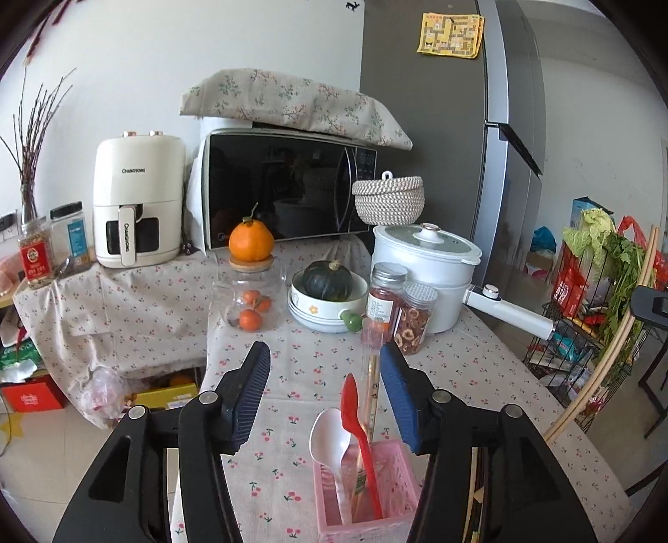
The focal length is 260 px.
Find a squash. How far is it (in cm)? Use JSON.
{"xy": [325, 280], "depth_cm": 47.3}
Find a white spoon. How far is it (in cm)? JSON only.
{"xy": [328, 442], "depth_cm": 16.4}
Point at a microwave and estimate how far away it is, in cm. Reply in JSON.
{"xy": [297, 178], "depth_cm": 55.7}
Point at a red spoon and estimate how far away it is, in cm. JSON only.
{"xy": [358, 430], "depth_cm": 16.3}
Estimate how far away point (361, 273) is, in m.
0.782
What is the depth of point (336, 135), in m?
0.558
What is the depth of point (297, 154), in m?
0.528
